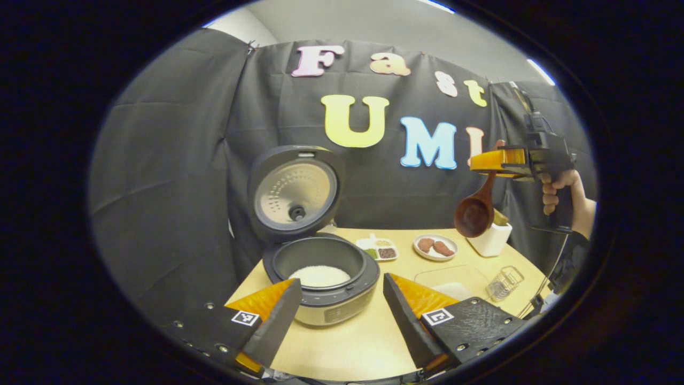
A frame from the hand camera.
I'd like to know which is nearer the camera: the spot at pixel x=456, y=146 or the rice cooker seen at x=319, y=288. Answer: The rice cooker seen at x=319, y=288 is closest.
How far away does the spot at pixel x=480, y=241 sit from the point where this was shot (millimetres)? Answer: It's about 595 millimetres away.
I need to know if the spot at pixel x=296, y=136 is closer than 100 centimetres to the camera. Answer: Yes.
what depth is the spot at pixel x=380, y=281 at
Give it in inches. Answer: Somewhere near 19.4 inches.
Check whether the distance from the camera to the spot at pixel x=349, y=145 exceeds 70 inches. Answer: No.
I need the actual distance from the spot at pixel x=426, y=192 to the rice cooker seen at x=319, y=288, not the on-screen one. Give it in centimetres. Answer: My estimate is 86.8 centimetres.
